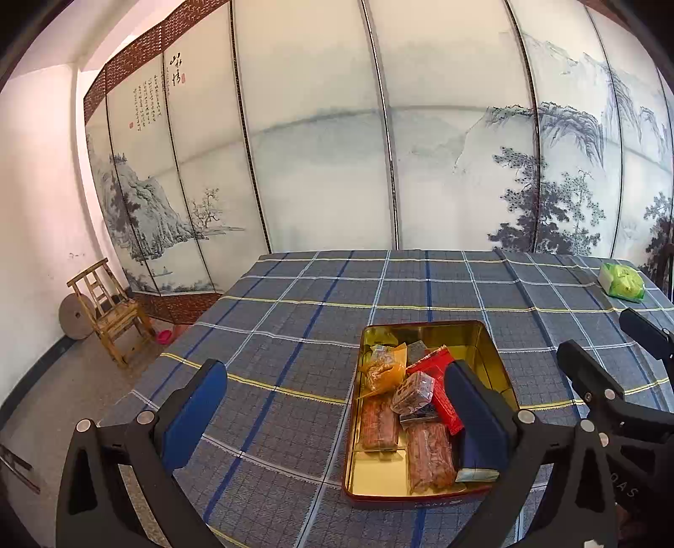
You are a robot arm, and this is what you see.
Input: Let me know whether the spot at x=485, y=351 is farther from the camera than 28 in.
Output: no
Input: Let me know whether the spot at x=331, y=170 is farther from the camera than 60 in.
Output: no
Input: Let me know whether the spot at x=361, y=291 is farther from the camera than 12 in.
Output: yes
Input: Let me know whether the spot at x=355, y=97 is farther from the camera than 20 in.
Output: yes
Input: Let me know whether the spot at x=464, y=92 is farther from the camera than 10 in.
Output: yes
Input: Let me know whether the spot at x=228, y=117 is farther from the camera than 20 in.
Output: yes
